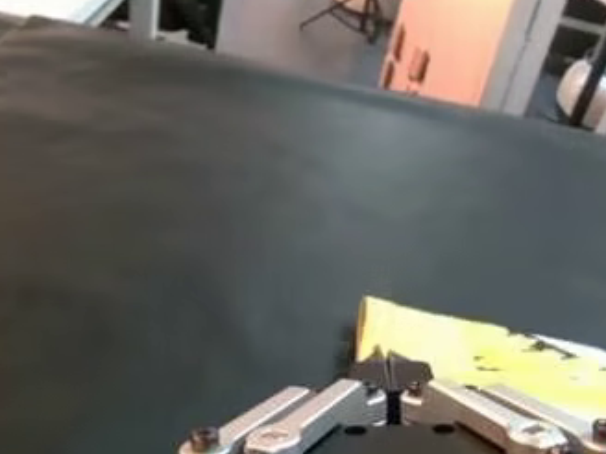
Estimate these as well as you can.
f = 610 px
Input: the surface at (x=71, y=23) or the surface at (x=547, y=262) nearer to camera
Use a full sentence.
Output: Of the surface at (x=71, y=23) and the surface at (x=547, y=262), the camera is closer to the surface at (x=547, y=262).
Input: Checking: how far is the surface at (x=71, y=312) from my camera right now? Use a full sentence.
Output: The camera sees the surface at (x=71, y=312) at a depth of 28.6 cm.
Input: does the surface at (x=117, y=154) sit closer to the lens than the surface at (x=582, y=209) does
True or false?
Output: true
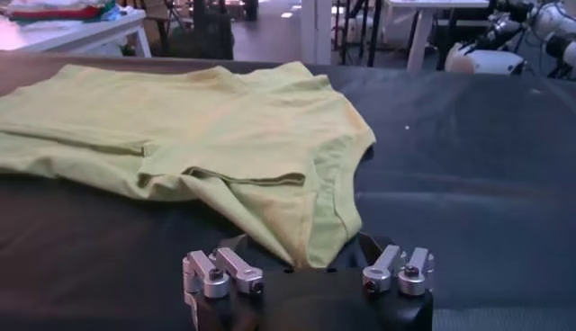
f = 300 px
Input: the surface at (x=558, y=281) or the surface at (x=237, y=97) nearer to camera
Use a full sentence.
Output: Of the surface at (x=558, y=281) and the surface at (x=237, y=97), the camera is closer to the surface at (x=558, y=281).
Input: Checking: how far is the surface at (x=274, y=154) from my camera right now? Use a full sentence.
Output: The camera sees the surface at (x=274, y=154) at a depth of 33.8 cm.
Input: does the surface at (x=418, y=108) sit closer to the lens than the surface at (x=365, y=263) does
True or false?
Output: false
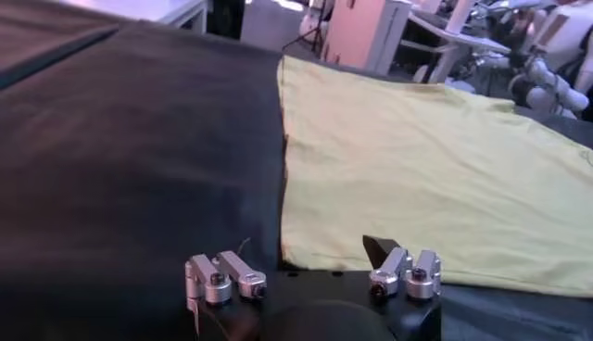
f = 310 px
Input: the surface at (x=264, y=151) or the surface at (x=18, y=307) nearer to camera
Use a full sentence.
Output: Of the surface at (x=264, y=151) and the surface at (x=18, y=307), the camera is closer to the surface at (x=18, y=307).
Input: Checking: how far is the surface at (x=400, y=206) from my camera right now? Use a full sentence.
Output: The camera sees the surface at (x=400, y=206) at a depth of 31.5 cm.
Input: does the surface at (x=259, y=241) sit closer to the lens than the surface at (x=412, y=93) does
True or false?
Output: true
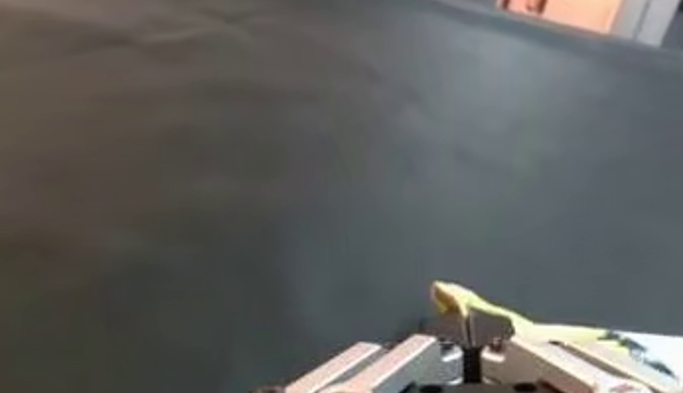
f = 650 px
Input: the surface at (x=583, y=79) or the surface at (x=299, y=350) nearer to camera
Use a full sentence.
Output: Of the surface at (x=583, y=79) and the surface at (x=299, y=350), the camera is closer to the surface at (x=299, y=350).
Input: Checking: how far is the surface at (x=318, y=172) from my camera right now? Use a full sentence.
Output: The camera sees the surface at (x=318, y=172) at a depth of 29.9 cm.
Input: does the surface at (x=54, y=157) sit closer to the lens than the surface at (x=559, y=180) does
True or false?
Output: true
